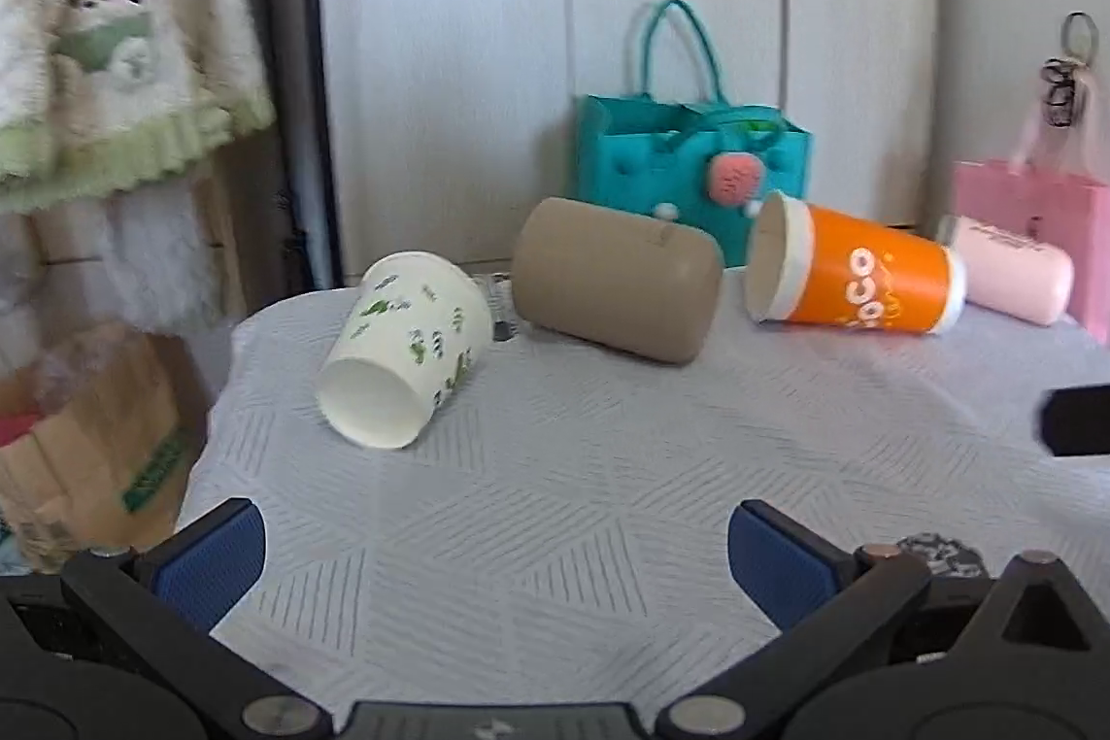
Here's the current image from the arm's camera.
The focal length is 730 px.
Prompt: I'd like to know the distance between the orange cup at <817, 264> and the pink bottle at <1022, 278>. Answer in a sentence.
Response: The estimated distance from the pink bottle at <1022, 278> to the orange cup at <817, 264> is 19.9 centimeters.

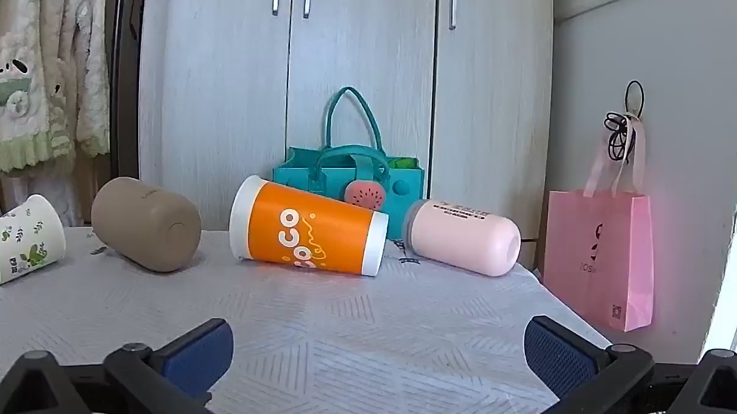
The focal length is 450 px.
Prompt: I'd like to know the distance between the teal bag at <322, 172> and the orange cup at <281, 224>. Answer in a sentence.
Response: The estimated distance from the orange cup at <281, 224> to the teal bag at <322, 172> is 46.0 centimeters.

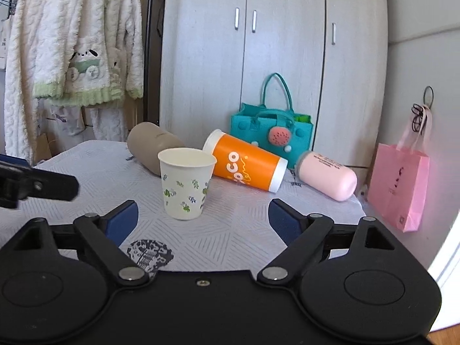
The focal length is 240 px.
Prompt: I'd like to know the distance between the pink gift bag at <397, 189> and the teal felt bag at <251, 125>. Answer in a sentence.
Response: The estimated distance from the teal felt bag at <251, 125> to the pink gift bag at <397, 189> is 60.0 centimeters.

